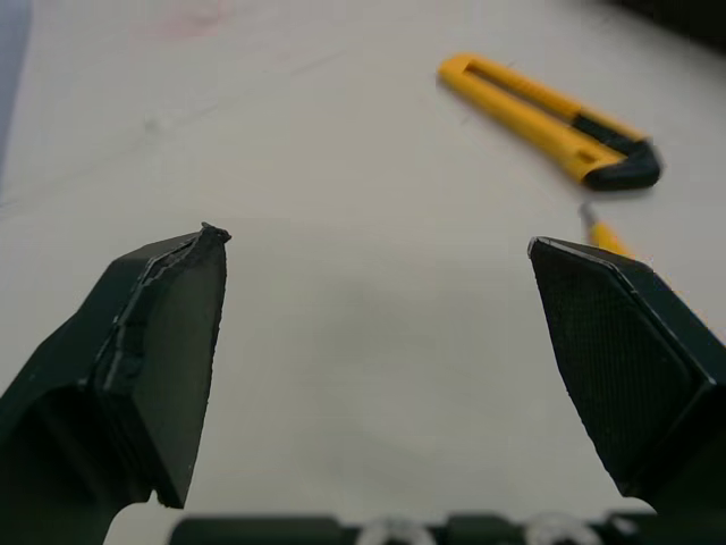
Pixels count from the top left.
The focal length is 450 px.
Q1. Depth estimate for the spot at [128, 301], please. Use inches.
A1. 2.4 in.

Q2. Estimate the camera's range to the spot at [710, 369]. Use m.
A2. 0.055 m.

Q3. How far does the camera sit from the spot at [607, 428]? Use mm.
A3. 73 mm.

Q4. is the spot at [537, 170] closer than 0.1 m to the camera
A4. No.

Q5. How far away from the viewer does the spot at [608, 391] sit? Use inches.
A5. 2.8 in.

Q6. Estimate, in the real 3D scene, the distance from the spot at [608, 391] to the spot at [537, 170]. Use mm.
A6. 184 mm.

